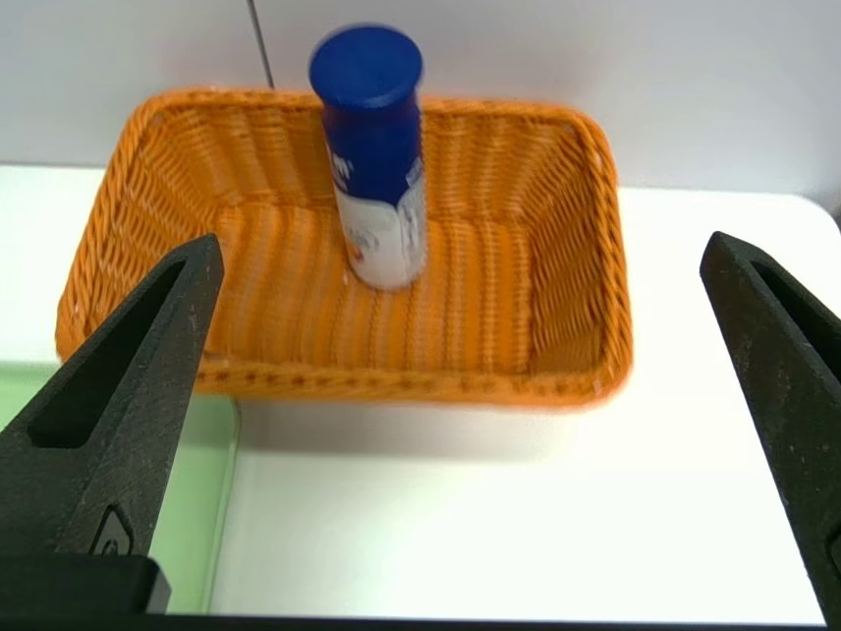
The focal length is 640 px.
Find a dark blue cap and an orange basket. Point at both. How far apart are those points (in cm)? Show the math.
Dark blue cap: pixel (366, 59), depth: about 28.7 cm
Orange basket: pixel (502, 332), depth: about 41.5 cm
Difference across the image: about 15.6 cm
Depth difference = 41.5 - 28.7 = 12.8 cm
Distance = sqrt(difference across the image^2 + depth difference^2) = sqrt(15.6^2 + 12.8^2) = 20.2 cm
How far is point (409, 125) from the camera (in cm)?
30.1
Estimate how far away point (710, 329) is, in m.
0.425
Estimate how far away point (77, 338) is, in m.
0.326
